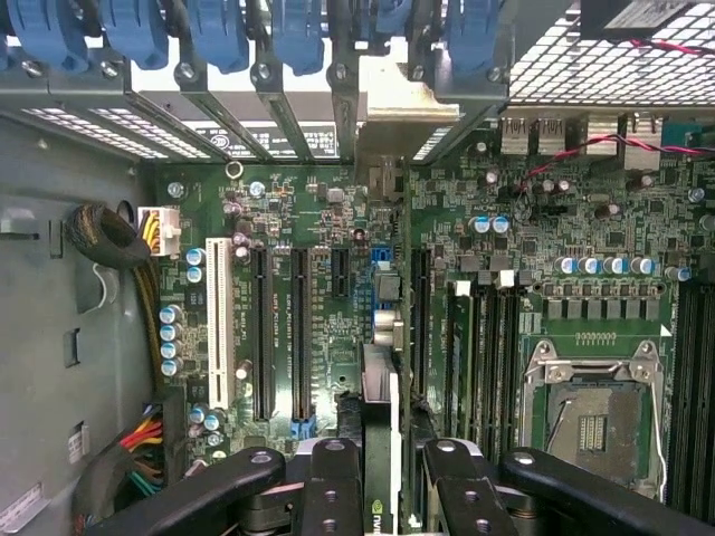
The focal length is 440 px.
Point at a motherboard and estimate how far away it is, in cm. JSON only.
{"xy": [532, 287], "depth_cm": 23.1}
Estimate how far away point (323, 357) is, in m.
0.23
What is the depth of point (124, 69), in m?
0.12
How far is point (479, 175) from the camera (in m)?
0.23
